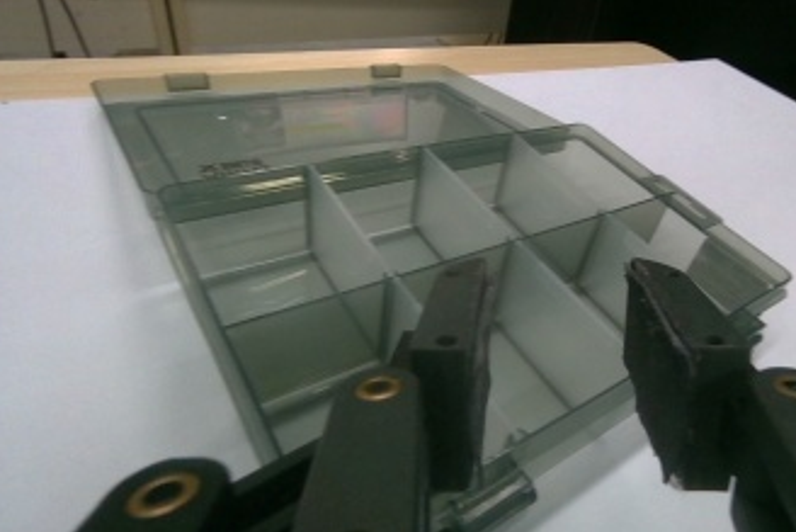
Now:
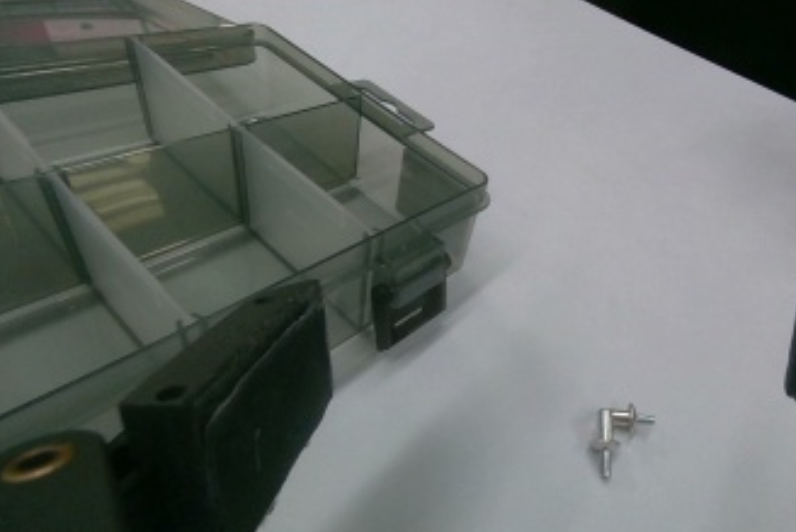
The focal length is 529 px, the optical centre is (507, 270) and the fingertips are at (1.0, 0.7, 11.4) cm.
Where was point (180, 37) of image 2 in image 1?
[533, 133]
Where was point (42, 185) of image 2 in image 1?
[506, 251]
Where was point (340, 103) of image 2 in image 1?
[655, 196]
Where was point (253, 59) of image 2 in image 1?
[562, 148]
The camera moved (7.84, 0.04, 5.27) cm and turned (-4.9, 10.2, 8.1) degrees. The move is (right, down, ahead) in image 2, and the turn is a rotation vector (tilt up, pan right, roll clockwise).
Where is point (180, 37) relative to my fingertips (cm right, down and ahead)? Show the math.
Same point in image 1: (533, 133)
Lens distortion: small
Without the rotation = (533, 133) rotated by (4.9, -10.2, -8.1) degrees = (414, 86)
Disparity in x = 414 - 180 = 234 px
Pixels from centre = 414 - 507 = -93 px
Depth = (focal length * move right - pixels from centre * move ahead) / disparity = (529 * 7.84 - (-93) * 5.27) / 234 = (4147.36 - (-490.11)) / 234 = 4637.47 / 234 = 19.8 cm
Right of the camera ≈ -12.4 cm
Down from the camera ≈ -8.8 cm
Offset = (right, down, depth) - fingertips = (-12.4, -8.8, 19.8) - (1.0, 0.7, 11.4) = (-13.4, -9.5, 8.4) cm
Between the fingers? no
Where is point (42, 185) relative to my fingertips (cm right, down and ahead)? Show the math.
Same point in image 1: (506, 251)
Lens distortion: small
Without the rotation = (506, 251) rotated by (4.9, -10.2, -8.1) degrees = (405, 212)
Disparity in x = 405 - 42 = 363 px
Pixels from centre = 405 - 507 = -102 px
Depth = (focal length * move right - pixels from centre * move ahead) / disparity = (529 * 7.84 - (-102) * 5.27) / 363 = (4147.36 - (-537.54)) / 363 = 4684.9 / 363 = 12.9 cm
Right of the camera ≈ -11.5 cm
Down from the camera ≈ -2.1 cm
Offset = (right, down, depth) - fingertips = (-11.5, -2.1, 12.9) - (1.0, 0.7, 11.4) = (-12.5, -2.8, 1.5) cm
Between the fingers? no
